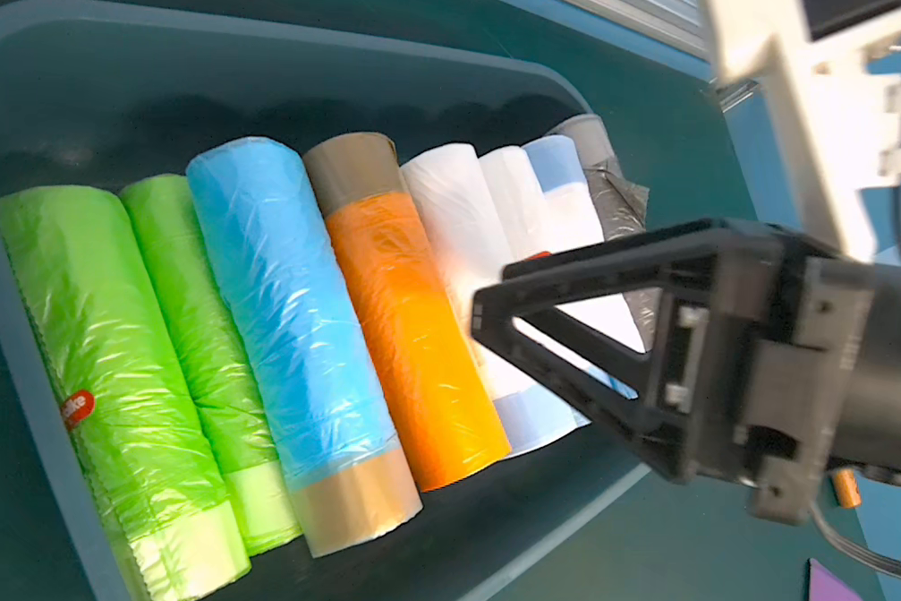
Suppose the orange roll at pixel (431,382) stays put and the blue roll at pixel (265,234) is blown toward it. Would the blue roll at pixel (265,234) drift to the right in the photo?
yes
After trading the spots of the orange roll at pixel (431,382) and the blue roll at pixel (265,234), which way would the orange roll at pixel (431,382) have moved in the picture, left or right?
left
